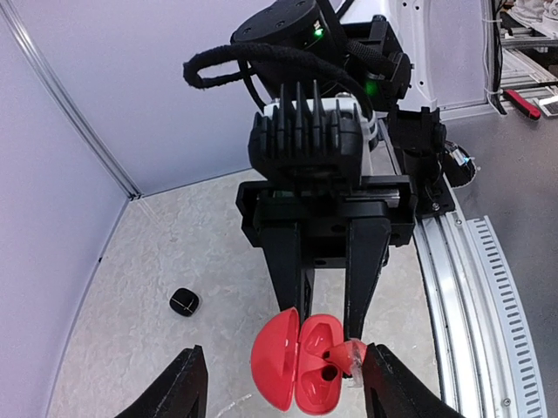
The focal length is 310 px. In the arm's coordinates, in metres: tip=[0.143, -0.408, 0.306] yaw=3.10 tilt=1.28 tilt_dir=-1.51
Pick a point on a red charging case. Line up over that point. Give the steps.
Red charging case: at (289, 365)
Where the gripper would land: (313, 384)
Error right in the picture ≈ -0.007 m
Error up in the picture ≈ 0.008 m
Picture right, in the arm's axes = (cos(yaw), sin(yaw)) = (cos(3.10), sin(3.10)) = (-0.999, 0.042)
Picture up, in the arm's axes = (-sin(yaw), cos(yaw)) = (-0.042, -0.999)
Move = error right × picture right + error up × picture up = -0.007 × (-0.999, 0.042) + 0.008 × (-0.042, -0.999) = (0.007, -0.008) m
Goal = tip + move = (0.143, -0.408) + (0.007, -0.008) = (0.150, -0.416) m
Distance to move = √(0.007² + (-0.008)²) = 0.011 m
Lined up before the move (within 0.02 m)? 0.011 < 0.02, so yes
